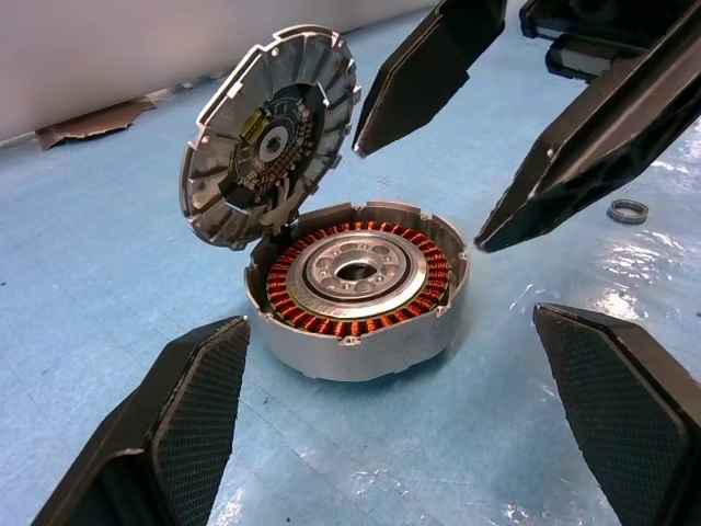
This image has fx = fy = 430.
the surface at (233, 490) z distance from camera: 5.7 inches.
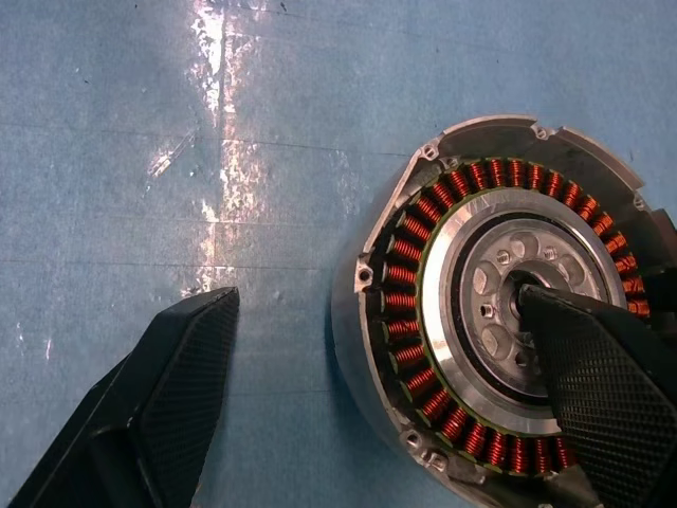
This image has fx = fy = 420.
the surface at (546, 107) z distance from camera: 6.4 inches.
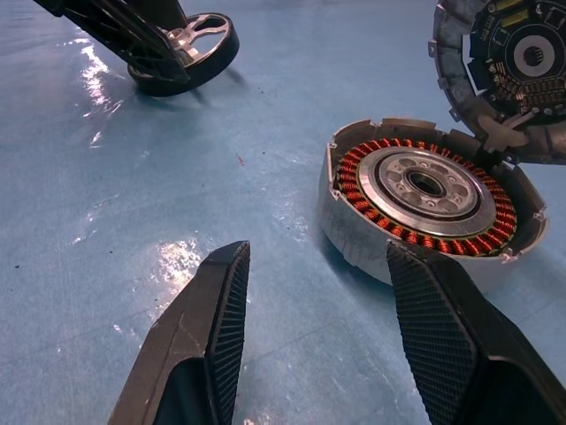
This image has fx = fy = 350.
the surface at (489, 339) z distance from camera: 2.5 inches.
